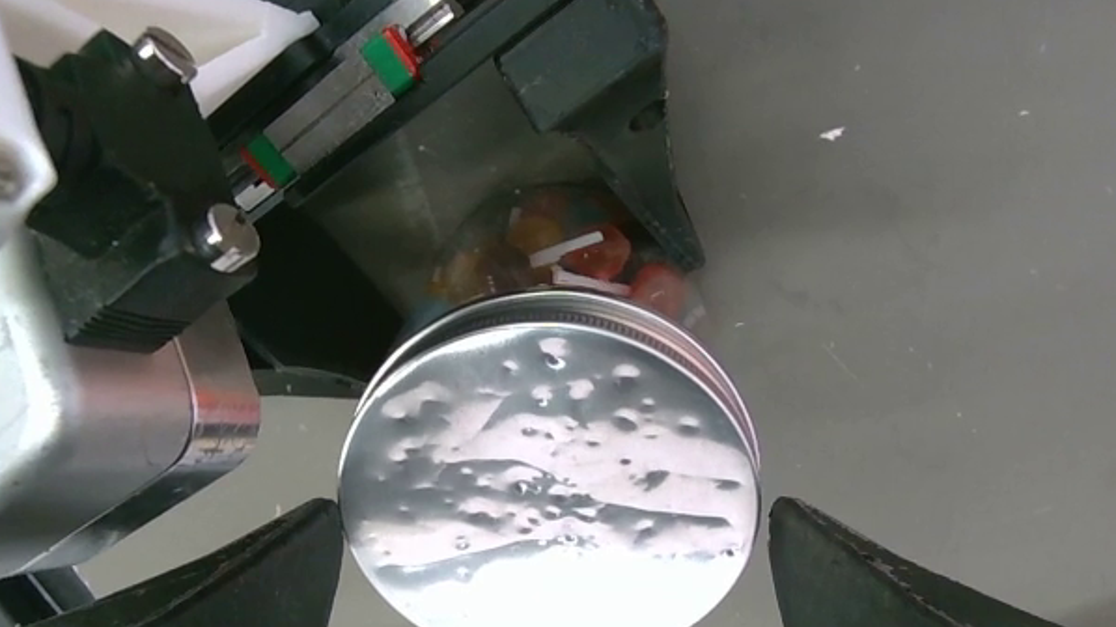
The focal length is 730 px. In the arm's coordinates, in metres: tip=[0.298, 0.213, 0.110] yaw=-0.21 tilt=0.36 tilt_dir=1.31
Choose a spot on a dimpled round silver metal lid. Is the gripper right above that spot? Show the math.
Dimpled round silver metal lid: at (549, 486)
Where the gripper would land: (554, 517)
Offset right in the picture ≈ -0.001 m
Offset up in the picture ≈ 0.009 m
Picture right, in the arm's axes = (cos(yaw), sin(yaw)) = (cos(-0.21), sin(-0.21)) = (0.978, -0.208)
Picture up, in the arm's axes = (-sin(yaw), cos(yaw)) = (0.208, 0.978)
Move = offset right * picture right + offset up * picture up = -0.001 * (0.978, -0.208) + 0.009 * (0.208, 0.978) = (0.001, 0.009) m
New position = tip + move = (0.298, 0.213) + (0.001, 0.009) = (0.299, 0.222) m
Length of the move = sqrt(0.001^2 + 0.009^2) = 0.009 m
Lined up (within 0.02 m)? 0.009 < 0.02, so yes
